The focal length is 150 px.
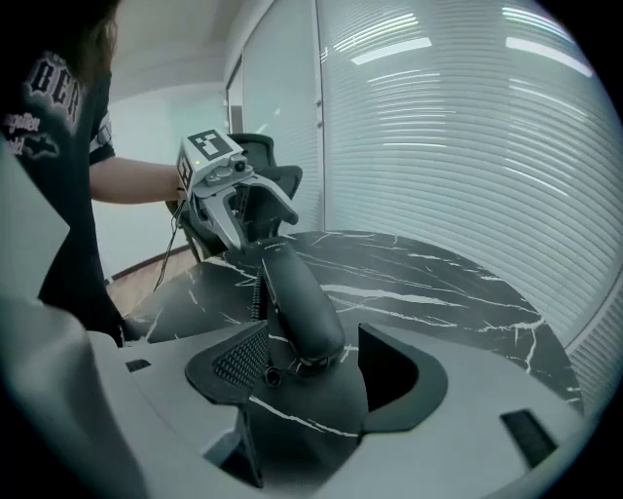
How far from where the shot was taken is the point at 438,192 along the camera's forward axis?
12.30 inches

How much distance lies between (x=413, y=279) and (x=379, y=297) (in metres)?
0.09

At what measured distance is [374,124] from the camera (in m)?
0.36

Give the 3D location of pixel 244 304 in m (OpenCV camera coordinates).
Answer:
(-0.099, 0.080, 0.196)

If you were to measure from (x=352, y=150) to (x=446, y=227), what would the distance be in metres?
0.40

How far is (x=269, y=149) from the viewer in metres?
0.48

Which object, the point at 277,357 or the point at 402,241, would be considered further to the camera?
the point at 402,241

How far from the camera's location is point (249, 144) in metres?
0.40

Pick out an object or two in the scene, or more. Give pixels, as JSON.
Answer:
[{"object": "handset", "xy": [297, 303]}]

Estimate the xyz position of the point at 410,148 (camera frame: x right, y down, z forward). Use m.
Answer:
(0.273, -0.284, 0.322)

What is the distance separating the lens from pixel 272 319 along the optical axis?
0.18 m

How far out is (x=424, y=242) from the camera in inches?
15.23

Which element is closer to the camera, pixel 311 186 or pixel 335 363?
pixel 335 363

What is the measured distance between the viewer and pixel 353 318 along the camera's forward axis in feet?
0.57

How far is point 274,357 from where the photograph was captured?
13.3 centimetres

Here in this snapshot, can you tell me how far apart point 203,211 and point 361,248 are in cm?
32.0

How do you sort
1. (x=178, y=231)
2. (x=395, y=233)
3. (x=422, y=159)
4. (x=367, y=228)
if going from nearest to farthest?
(x=422, y=159) < (x=395, y=233) < (x=367, y=228) < (x=178, y=231)

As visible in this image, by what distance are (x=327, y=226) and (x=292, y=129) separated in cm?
55.5
